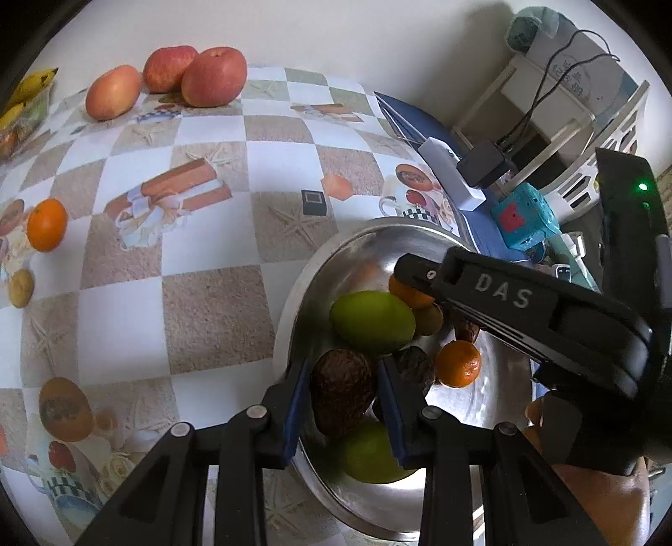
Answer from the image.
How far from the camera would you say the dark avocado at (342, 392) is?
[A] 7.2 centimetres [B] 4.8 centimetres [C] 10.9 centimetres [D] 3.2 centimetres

[C]

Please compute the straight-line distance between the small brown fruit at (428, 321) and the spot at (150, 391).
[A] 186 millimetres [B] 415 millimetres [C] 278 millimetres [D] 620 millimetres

[A]

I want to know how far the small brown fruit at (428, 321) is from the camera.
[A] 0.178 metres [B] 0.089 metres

[A]

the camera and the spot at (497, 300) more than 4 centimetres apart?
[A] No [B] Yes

[B]

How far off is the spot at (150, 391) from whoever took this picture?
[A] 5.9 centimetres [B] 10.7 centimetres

[B]

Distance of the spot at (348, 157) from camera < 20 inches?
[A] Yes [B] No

[A]

